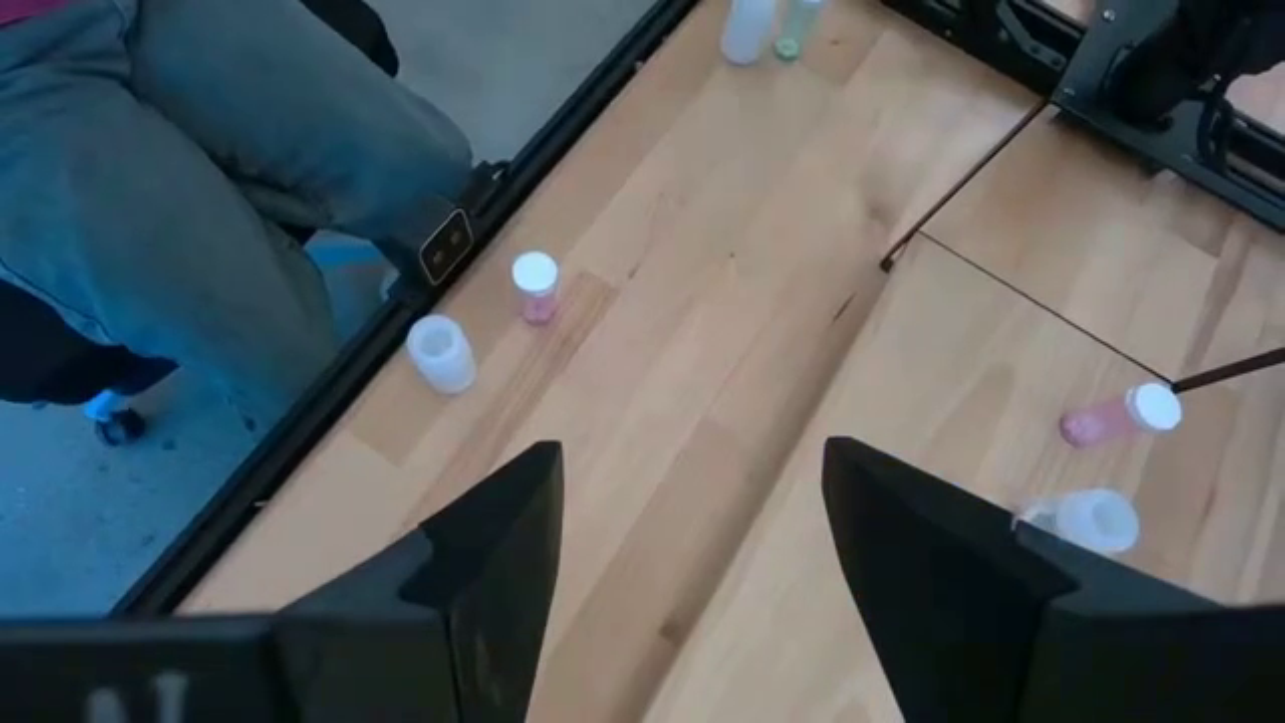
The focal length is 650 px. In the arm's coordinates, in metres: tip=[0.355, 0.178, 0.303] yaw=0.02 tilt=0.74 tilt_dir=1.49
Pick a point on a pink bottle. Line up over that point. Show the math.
Pink bottle: at (1115, 416)
Where the gripper would land: (613, 572)
Gap right in the image: about 0.284 m
Gap up in the image: about 0.081 m
Image right, in the arm's axes = (cos(yaw), sin(yaw)) = (cos(0.02), sin(0.02)) = (1.000, 0.020)
Image up, in the arm's axes = (-sin(yaw), cos(yaw)) = (-0.020, 1.000)
Move = gap right * image right + gap up * image up = 0.284 * (1.000, 0.020) + 0.081 * (-0.020, 1.000) = (0.282, 0.087) m
New position = tip + move = (0.355, 0.178) + (0.282, 0.087) = (0.637, 0.265) m
Distance to move = sqrt(0.282^2 + 0.087^2) = 0.295 m
Lined up before the move (within 0.02 m)? 0.295 >= 0.02, so no
